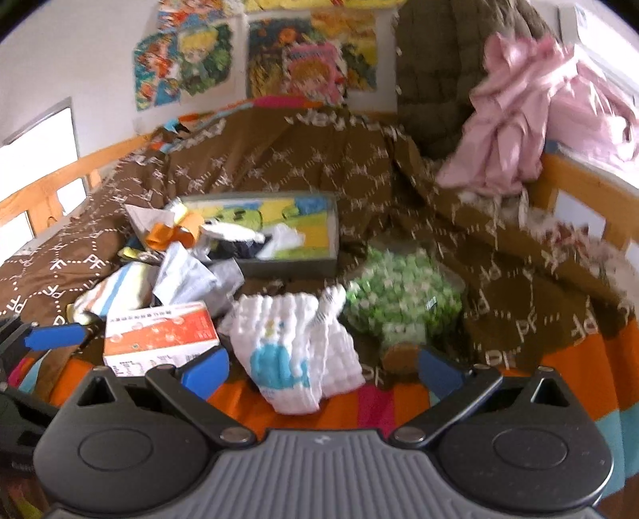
Camera-wise, the point at 227,104 or the point at 224,274, which is closer?
The point at 224,274.
Guess how far the point at 100,113 is from the lens. Answer in centimeters.
102.5 cm.
is the camera less than 60 cm away from the point at 334,316
Answer yes or no.
Yes.
So how far away from us is the point at 235,271 in this picture? Answer in centimeters.
39.8 cm.
Tell me the distance between the point at 235,271 and the point at 227,104. Answer in centimeters.
104.1 cm.
How far into the scene is the point at 234,284, counting from the camera? Answer in centimeters.
39.0 cm.
